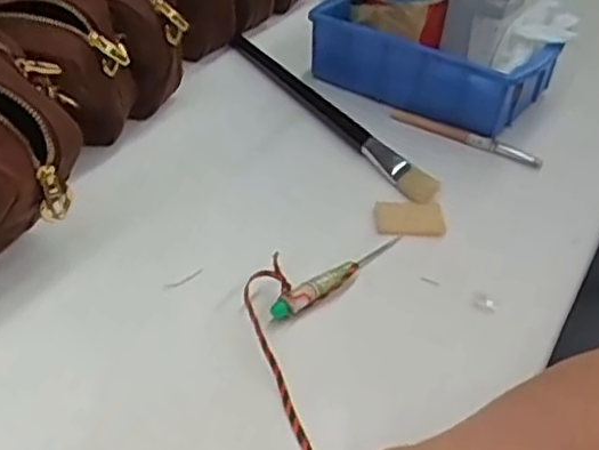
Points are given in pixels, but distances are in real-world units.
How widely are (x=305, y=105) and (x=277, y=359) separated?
0.288 meters

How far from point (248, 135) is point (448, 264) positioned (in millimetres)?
228

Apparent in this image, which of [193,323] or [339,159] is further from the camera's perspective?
[339,159]

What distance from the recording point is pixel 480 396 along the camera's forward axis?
42.0 cm

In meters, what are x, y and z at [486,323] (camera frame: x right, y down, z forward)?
(0.114, 0.060, 0.444)

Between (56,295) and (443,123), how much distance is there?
0.335 meters

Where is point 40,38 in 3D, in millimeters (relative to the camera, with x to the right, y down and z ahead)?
(-169, -122, 477)

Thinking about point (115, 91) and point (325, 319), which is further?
point (115, 91)

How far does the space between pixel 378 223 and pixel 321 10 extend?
247 millimetres

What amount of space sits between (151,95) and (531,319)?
344 mm

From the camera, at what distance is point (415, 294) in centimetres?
45.6

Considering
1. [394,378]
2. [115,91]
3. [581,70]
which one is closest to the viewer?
[394,378]

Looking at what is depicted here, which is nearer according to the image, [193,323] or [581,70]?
[193,323]

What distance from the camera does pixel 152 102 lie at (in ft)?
1.982

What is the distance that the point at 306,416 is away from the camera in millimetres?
374

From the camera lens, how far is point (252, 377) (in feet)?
1.368

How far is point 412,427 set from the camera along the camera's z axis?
1.270 ft

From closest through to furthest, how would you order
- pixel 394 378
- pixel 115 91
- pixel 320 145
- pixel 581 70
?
pixel 394 378 → pixel 115 91 → pixel 320 145 → pixel 581 70

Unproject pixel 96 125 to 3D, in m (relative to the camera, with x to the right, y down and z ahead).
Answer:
(-0.147, -0.072, 0.528)

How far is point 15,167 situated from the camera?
0.387 metres

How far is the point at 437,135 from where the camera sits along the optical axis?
60.1cm

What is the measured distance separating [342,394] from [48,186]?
200mm

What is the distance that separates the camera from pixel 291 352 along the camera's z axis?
40.0 centimetres
